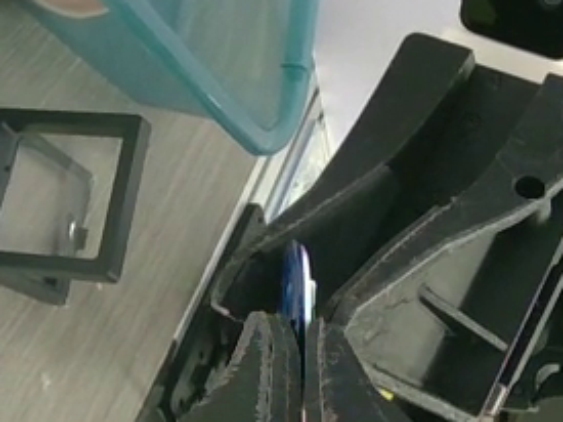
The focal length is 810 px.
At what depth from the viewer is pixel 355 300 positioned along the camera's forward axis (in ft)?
0.558

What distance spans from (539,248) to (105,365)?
0.983 ft

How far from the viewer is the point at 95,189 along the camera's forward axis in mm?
430

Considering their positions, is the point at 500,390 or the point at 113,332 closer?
the point at 500,390

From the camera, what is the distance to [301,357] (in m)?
0.119

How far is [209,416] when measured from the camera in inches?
3.69

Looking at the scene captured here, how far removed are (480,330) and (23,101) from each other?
0.825 feet

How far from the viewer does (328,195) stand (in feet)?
0.654

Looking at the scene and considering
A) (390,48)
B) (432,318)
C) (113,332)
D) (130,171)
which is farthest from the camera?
(390,48)

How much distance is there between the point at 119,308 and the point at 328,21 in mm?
403

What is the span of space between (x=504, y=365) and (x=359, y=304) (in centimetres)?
7.5

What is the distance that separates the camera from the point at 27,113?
35.0cm

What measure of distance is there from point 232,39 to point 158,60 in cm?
28.0

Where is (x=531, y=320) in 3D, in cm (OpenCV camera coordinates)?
(7.3, 3.2, 23.1)

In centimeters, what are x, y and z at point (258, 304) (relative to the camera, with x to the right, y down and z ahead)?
(-0.5, 2.1, 18.0)

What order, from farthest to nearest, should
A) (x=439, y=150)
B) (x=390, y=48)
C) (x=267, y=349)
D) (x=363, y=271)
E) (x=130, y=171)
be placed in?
(x=390, y=48), (x=130, y=171), (x=439, y=150), (x=363, y=271), (x=267, y=349)

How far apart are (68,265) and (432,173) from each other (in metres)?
0.159

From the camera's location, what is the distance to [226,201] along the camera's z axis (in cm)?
61.1

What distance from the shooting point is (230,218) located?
620mm

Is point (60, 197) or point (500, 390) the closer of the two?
point (500, 390)

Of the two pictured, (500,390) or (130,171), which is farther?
(130,171)

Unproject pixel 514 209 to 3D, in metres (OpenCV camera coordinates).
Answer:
(0.059, 0.000, 0.202)

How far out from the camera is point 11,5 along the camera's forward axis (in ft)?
1.204
